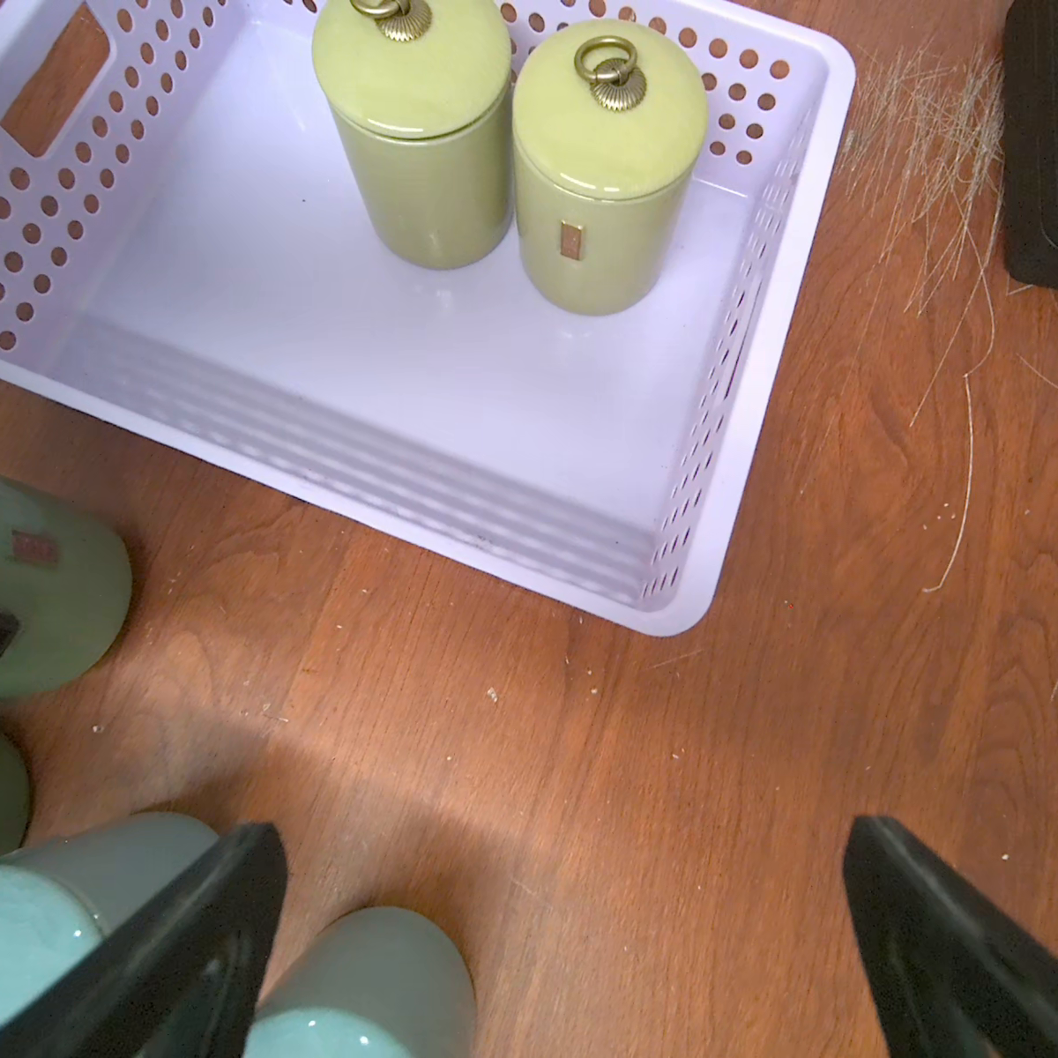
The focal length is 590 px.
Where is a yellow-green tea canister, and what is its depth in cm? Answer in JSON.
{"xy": [610, 97], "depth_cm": 22.5}
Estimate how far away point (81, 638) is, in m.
0.236
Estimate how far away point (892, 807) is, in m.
0.262
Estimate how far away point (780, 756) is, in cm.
26.5
